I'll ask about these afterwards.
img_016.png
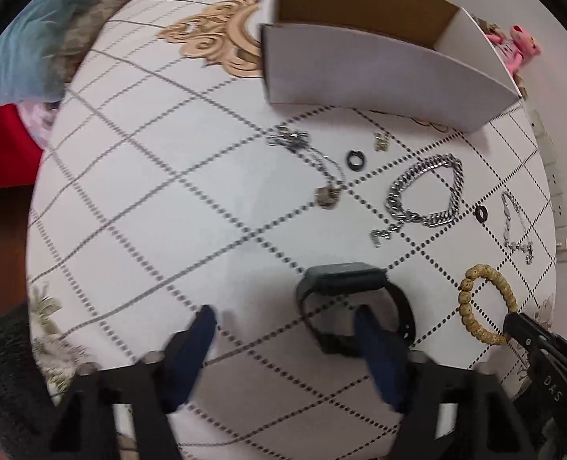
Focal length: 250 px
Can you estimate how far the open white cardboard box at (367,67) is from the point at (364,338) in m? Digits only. 0.147
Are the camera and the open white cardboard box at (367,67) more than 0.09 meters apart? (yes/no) yes
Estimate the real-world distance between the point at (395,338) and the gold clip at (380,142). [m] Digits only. 0.126
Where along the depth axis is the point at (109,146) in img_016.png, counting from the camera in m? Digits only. 0.150
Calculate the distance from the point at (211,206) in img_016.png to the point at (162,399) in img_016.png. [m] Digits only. 0.110
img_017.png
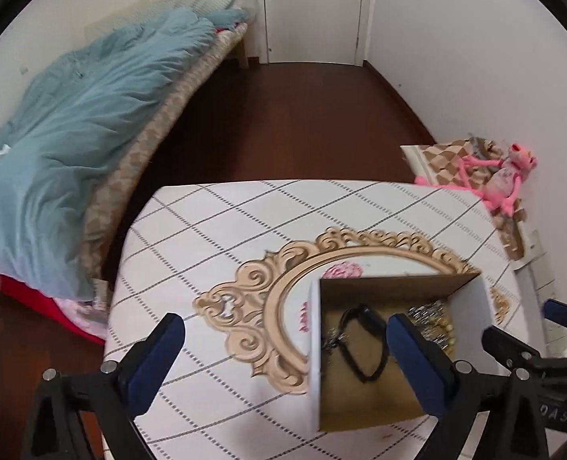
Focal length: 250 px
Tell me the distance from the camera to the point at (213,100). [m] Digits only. 1.429
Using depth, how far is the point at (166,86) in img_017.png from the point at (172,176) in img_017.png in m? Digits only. 0.540
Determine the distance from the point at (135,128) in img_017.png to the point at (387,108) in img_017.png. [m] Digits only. 1.469
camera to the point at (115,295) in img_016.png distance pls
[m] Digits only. 0.133
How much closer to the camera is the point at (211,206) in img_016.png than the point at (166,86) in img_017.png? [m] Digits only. 0.386
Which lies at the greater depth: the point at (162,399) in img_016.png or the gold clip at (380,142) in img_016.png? gold clip at (380,142) in img_016.png
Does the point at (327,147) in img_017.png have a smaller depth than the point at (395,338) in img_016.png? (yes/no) no
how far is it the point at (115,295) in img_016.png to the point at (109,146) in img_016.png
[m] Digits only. 0.114
